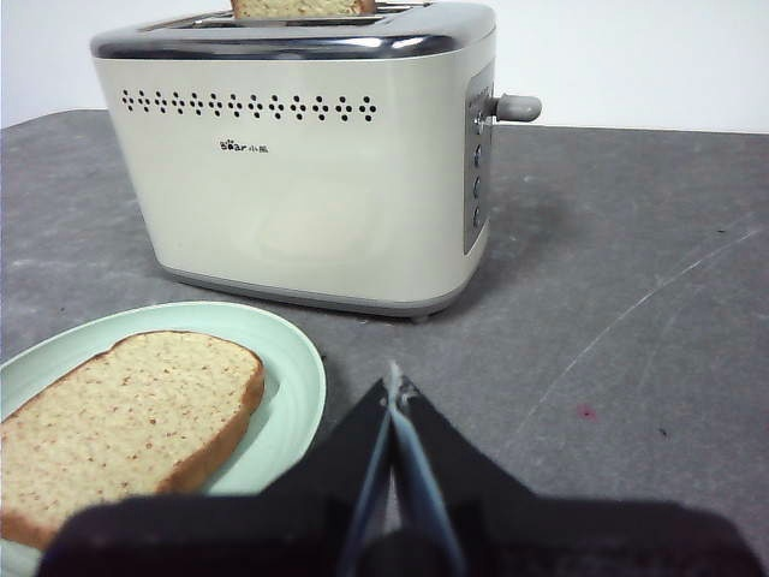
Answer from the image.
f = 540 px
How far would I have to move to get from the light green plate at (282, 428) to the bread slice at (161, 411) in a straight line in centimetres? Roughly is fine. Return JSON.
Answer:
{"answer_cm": 6}
